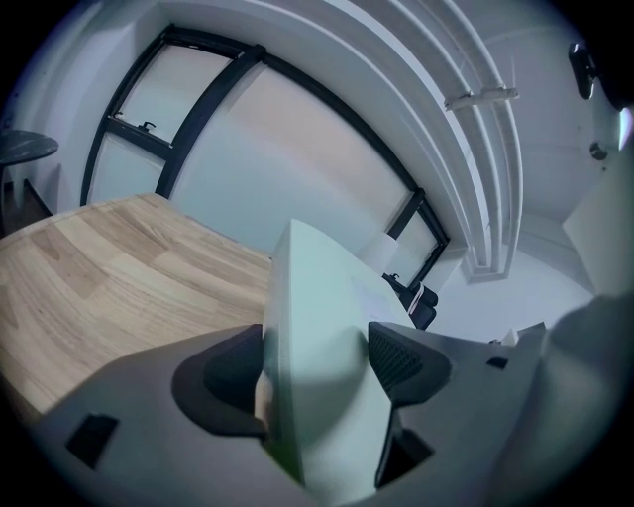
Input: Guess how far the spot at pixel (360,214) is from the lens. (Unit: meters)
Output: 1.107 meters
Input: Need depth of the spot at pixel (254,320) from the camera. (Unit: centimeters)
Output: 31.4 centimeters
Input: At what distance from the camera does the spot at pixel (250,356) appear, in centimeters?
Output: 6.5 centimeters
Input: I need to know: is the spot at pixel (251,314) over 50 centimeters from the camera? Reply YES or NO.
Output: NO
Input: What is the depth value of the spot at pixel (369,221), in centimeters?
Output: 115.2 centimeters
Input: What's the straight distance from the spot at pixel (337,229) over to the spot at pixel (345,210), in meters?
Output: 0.151 meters
